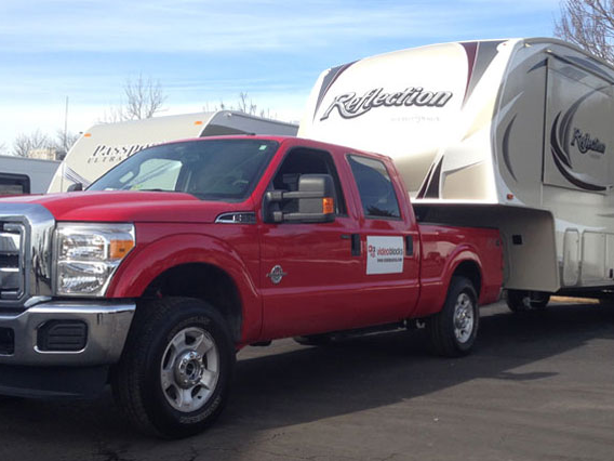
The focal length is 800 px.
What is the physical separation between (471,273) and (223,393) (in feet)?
14.0

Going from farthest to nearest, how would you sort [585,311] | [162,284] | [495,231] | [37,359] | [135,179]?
[585,311], [495,231], [135,179], [162,284], [37,359]

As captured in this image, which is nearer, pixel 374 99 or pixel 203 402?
pixel 203 402

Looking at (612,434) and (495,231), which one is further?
(495,231)

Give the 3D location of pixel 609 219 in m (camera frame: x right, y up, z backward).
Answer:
(4.02, 0.15, -10.66)

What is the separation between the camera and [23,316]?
450 cm

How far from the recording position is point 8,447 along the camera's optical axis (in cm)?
481

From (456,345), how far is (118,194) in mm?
4262

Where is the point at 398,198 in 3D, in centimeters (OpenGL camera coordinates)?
(84, 29, -739)

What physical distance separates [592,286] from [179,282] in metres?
6.57

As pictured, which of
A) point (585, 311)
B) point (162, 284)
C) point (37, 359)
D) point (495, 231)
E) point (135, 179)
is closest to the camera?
point (37, 359)

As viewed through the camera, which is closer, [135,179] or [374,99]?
[135,179]

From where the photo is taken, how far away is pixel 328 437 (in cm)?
509

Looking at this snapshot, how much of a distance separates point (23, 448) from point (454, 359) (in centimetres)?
466

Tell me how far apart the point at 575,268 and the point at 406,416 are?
4877mm

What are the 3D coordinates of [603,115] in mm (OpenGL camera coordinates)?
(3899, 1513, -10529)

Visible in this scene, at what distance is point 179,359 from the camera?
494 centimetres

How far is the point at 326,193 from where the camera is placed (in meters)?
5.52

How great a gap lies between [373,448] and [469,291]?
3.83 m

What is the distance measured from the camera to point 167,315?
485cm

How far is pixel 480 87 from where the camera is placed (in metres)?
8.64

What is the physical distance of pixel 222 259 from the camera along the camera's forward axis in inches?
206

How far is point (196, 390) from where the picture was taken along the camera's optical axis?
16.8 ft
